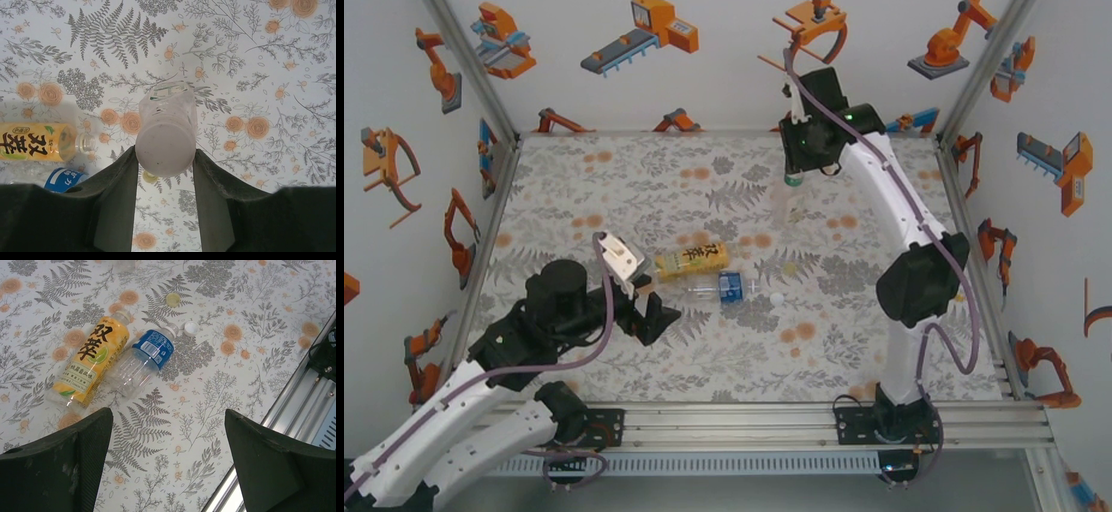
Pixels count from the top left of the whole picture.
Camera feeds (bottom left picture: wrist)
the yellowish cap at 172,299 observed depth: 0.455 m
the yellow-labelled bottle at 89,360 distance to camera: 0.329 m
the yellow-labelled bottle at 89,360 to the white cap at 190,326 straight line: 0.219 m
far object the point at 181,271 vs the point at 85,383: the point at 181,271
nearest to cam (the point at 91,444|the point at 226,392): the point at 91,444
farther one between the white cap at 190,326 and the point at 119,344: the white cap at 190,326
